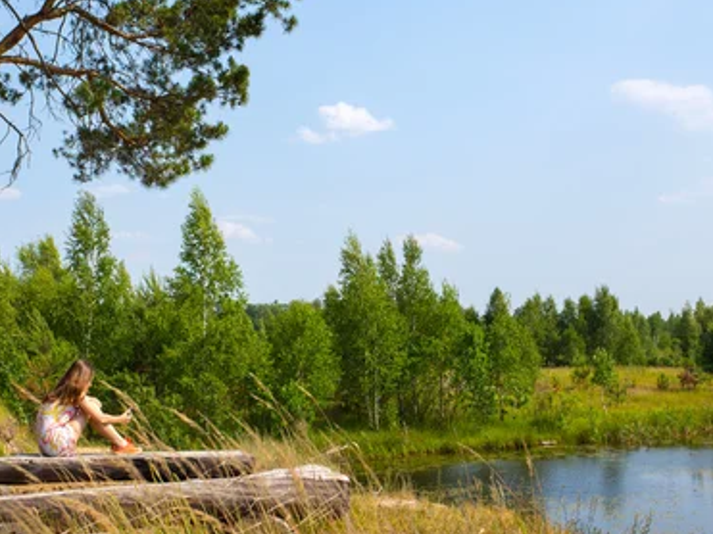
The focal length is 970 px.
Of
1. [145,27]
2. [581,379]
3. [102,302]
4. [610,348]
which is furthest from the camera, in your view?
[610,348]

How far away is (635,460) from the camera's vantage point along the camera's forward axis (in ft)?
84.9

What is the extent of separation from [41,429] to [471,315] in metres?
37.3

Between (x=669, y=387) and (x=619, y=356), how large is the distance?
12770 millimetres

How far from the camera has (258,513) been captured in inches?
257

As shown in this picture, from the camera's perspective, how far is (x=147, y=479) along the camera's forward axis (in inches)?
303

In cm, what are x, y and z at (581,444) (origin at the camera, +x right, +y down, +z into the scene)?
(699, 553, 3074)

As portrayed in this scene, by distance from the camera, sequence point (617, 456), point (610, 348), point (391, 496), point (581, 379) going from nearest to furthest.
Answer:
point (391, 496)
point (617, 456)
point (581, 379)
point (610, 348)

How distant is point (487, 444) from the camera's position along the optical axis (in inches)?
1225

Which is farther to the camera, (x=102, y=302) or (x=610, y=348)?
(x=610, y=348)

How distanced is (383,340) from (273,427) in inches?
209

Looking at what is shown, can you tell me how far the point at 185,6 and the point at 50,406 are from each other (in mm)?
5440

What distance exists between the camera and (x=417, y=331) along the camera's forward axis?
3485 cm

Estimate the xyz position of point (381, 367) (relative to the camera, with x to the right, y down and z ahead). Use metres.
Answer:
(0.82, 3.32, 32.28)

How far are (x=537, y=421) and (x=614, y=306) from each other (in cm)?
2688

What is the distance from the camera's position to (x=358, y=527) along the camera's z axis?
5.34 m

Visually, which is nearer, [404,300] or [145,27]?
[145,27]

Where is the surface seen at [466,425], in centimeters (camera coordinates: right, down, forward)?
(355, 514, 3192)

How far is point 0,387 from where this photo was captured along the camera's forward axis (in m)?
29.9

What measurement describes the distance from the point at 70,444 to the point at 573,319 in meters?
55.1

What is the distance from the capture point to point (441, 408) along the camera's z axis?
1308 inches

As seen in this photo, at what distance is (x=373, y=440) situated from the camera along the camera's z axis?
30800 millimetres

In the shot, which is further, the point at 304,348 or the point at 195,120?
the point at 304,348
